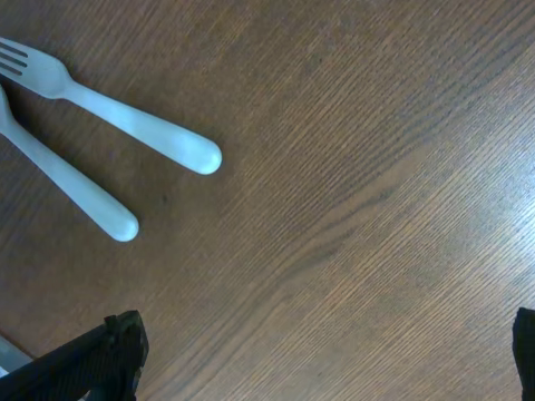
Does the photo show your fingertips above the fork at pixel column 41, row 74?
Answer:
No.
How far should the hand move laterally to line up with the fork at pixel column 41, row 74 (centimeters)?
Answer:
Should be 17.5 cm left.
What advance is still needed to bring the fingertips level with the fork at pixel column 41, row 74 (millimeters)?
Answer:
Roughly 162 mm.
